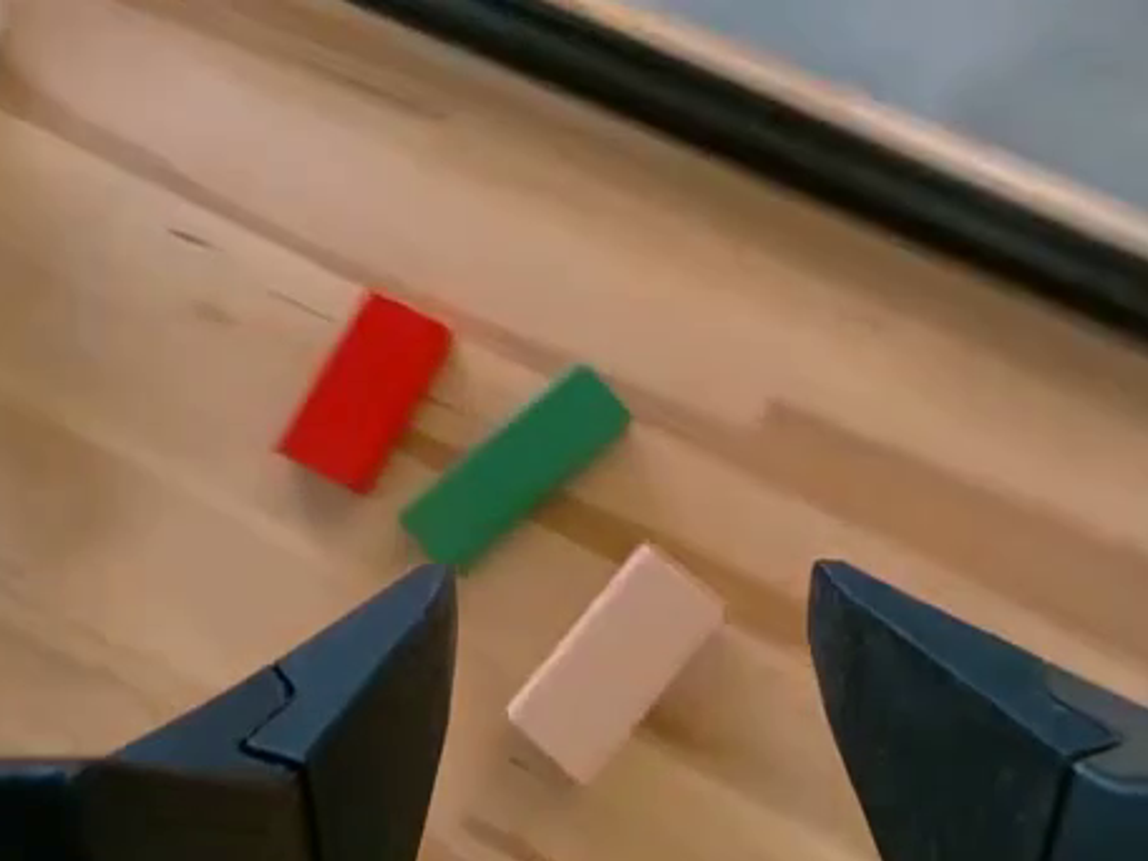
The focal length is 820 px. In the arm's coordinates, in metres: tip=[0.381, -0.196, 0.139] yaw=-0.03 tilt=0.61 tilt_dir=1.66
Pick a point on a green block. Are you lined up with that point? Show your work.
Green block: pixel (484, 494)
Going straight down, the gripper lands at: (640, 630)
Offset right in the picture ~ -0.046 m
Offset up in the picture ~ 0.041 m
Picture right, in the arm's axes = (cos(yaw), sin(yaw)) = (cos(-0.03), sin(-0.03)) = (1.000, -0.030)
Picture up, in the arm's axes = (-sin(yaw), cos(yaw)) = (0.030, 1.000)
Move = offset right * picture right + offset up * picture up = -0.046 * (1.000, -0.030) + 0.041 * (0.030, 1.000) = (-0.045, 0.042) m
Target = tip + move = (0.381, -0.196) + (-0.045, 0.042) = (0.336, -0.154) m
Distance to move = sqrt((-0.045)**2 + 0.042**2) = 0.062 m
Lined up (within 0.02 m)? 0.062 >= 0.02, so no
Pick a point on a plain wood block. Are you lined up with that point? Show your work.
Plain wood block: pixel (585, 701)
Going straight down, the gripper lands at: (640, 630)
Offset right in the picture ~ -0.014 m
Offset up in the picture ~ -0.019 m
Picture right, in the arm's axes = (cos(yaw), sin(yaw)) = (cos(-0.03), sin(-0.03)) = (1.000, -0.030)
Picture up, in the arm's axes = (-sin(yaw), cos(yaw)) = (0.030, 1.000)
Move = offset right * picture right + offset up * picture up = -0.014 * (1.000, -0.030) + (-0.019) * (0.030, 1.000) = (-0.015, -0.019) m
Target = tip + move = (0.381, -0.196) + (-0.015, -0.019) = (0.366, -0.215) m
Distance to move = sqrt((-0.015)**2 + (-0.019)**2) = 0.024 m
Lined up (within 0.02 m)? 0.024 >= 0.02, so no
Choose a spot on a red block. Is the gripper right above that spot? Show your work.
Red block: pixel (388, 353)
Going straight down, the gripper lands at: (640, 630)
Offset right in the picture ~ -0.078 m
Offset up in the picture ~ 0.086 m
Picture right, in the arm's axes = (cos(yaw), sin(yaw)) = (cos(-0.03), sin(-0.03)) = (1.000, -0.030)
Picture up, in the arm's axes = (-sin(yaw), cos(yaw)) = (0.030, 1.000)
Move = offset right * picture right + offset up * picture up = -0.078 * (1.000, -0.030) + 0.086 * (0.030, 1.000) = (-0.075, 0.088) m
Target = tip + move = (0.381, -0.196) + (-0.075, 0.088) = (0.306, -0.108) m
Distance to move = sqrt((-0.075)**2 + 0.088**2) = 0.116 m
Lined up (within 0.02 m)? 0.116 >= 0.02, so no
